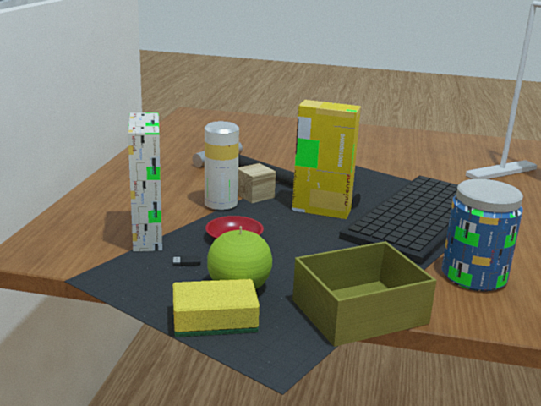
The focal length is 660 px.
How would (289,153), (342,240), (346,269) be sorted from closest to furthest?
(346,269) → (342,240) → (289,153)

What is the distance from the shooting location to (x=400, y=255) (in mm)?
804

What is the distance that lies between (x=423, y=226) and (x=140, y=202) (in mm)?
416

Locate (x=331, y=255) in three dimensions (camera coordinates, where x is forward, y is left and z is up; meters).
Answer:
(0.803, -0.075, -0.064)

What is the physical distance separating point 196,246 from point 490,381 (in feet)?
3.52

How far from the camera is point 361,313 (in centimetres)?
71.9

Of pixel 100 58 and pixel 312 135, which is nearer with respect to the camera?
pixel 312 135

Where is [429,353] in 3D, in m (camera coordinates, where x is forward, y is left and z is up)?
(1.772, -0.430, -0.407)

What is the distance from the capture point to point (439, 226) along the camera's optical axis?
38.82 inches

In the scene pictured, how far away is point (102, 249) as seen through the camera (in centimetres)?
90.9

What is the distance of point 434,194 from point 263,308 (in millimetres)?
447

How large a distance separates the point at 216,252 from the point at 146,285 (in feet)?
0.35

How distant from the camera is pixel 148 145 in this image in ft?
2.79

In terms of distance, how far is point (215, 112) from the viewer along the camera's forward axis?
1.58 m

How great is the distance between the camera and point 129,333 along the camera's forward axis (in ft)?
5.73

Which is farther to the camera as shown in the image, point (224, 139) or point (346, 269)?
point (224, 139)

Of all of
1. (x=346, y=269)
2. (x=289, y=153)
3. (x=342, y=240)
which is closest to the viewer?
(x=346, y=269)

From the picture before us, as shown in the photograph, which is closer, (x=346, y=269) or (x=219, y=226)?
(x=346, y=269)

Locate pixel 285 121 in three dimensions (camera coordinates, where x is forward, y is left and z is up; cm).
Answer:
(153.3, -3.5, 19.0)

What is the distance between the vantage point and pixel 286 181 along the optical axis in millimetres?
1144

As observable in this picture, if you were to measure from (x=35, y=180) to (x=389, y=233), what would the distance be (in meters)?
0.65

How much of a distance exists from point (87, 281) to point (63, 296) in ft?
0.14

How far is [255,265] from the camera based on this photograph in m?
0.78
